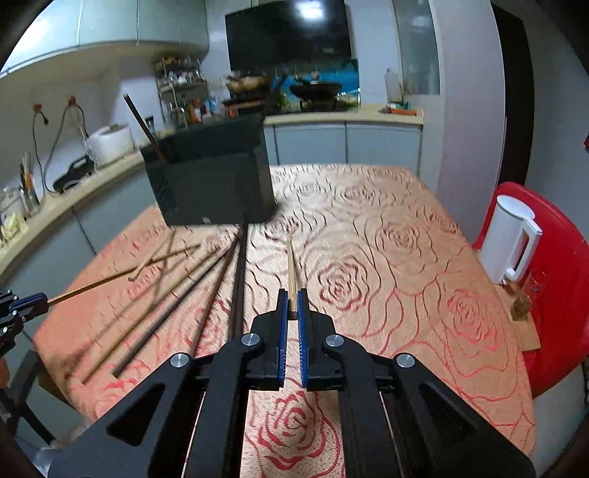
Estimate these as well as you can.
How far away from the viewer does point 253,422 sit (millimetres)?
About 125 mm

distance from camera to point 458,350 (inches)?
About 5.7 in

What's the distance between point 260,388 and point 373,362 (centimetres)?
About 4.0 cm

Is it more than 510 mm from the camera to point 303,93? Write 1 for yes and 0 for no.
1

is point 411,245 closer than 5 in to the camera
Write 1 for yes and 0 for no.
0

